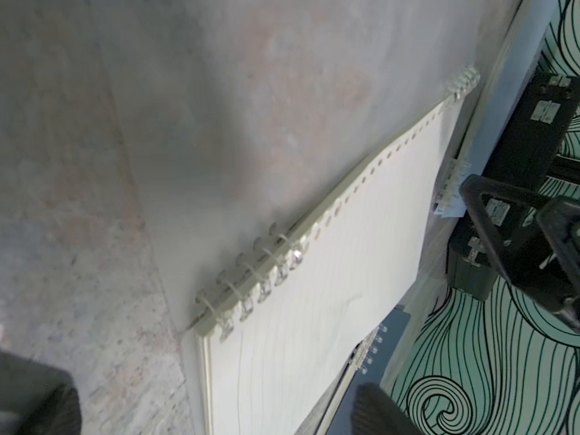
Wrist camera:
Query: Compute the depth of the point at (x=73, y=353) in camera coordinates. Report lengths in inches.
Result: 3.5 inches
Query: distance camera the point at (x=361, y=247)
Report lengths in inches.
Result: 9.2 inches
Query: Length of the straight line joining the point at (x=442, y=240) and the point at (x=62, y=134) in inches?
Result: 20.7 inches
